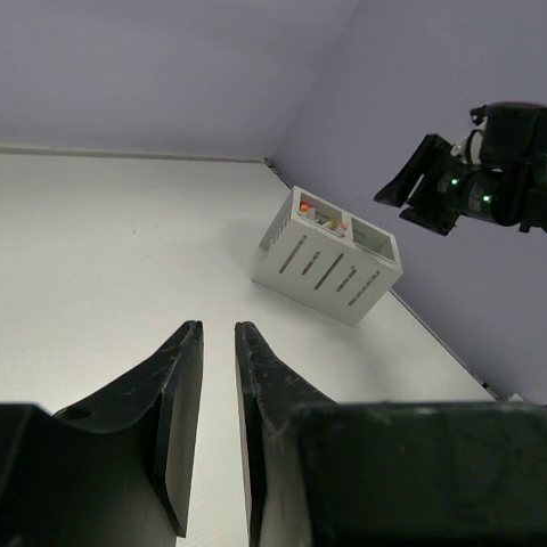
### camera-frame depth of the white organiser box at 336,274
approximately 67.0 centimeters

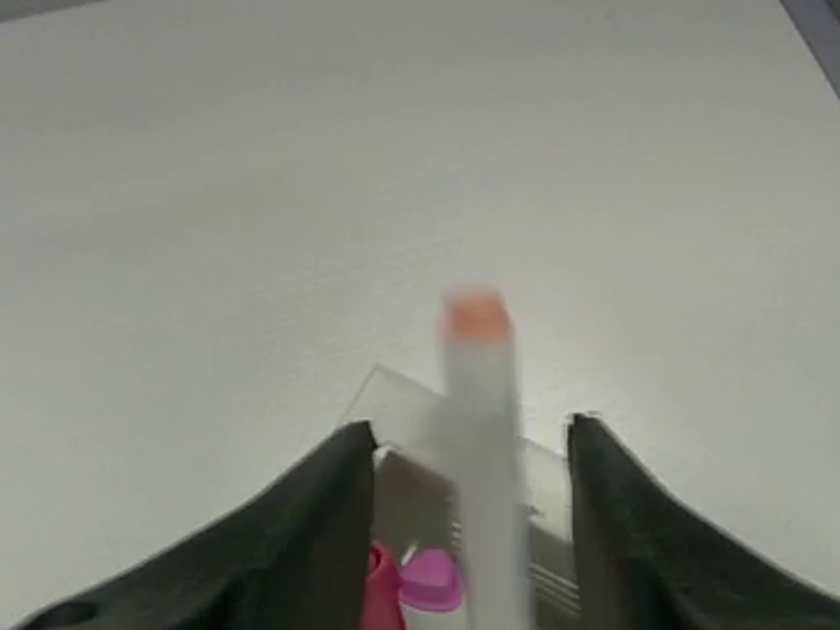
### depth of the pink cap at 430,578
approximately 17.8 centimeters

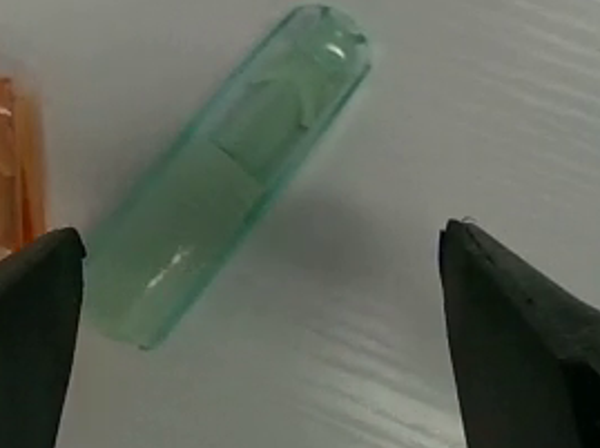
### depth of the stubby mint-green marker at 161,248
approximately 19.4 centimeters

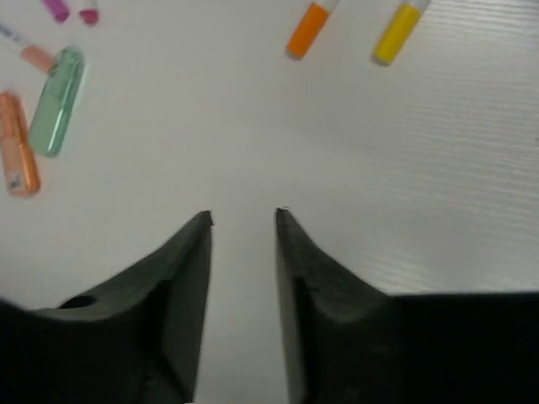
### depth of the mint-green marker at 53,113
approximately 32.8 centimeters

